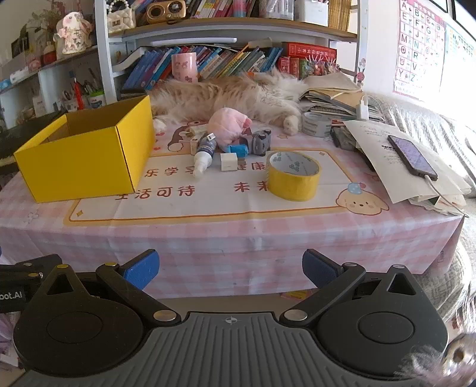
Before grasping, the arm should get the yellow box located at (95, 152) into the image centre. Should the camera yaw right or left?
left

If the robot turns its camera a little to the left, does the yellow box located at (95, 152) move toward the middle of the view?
yes

